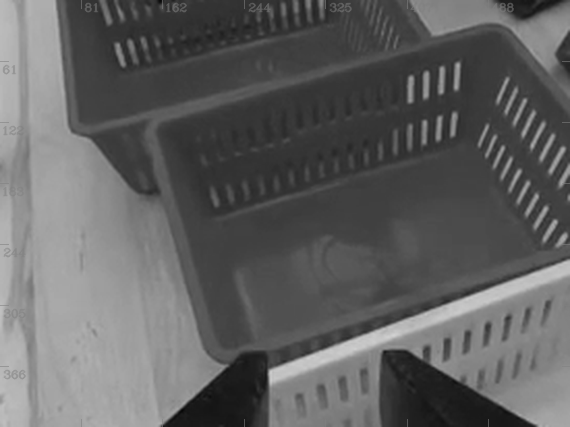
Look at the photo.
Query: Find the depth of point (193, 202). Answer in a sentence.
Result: Its depth is about 27.7 cm.
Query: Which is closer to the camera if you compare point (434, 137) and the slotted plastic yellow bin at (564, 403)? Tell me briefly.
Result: The slotted plastic yellow bin at (564, 403), I think.
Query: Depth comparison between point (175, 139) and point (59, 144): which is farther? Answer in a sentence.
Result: Point (59, 144) is the more distant one.
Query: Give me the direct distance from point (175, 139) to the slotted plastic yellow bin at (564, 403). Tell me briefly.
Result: ~17.4 cm
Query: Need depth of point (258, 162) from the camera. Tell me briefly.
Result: Somewhere near 28.7 cm.
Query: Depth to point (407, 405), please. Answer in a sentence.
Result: Its depth is about 8.8 cm.
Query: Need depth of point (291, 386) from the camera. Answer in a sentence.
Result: The depth is 19.3 cm.
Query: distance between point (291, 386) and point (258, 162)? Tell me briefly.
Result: Somewhere around 11.9 cm.
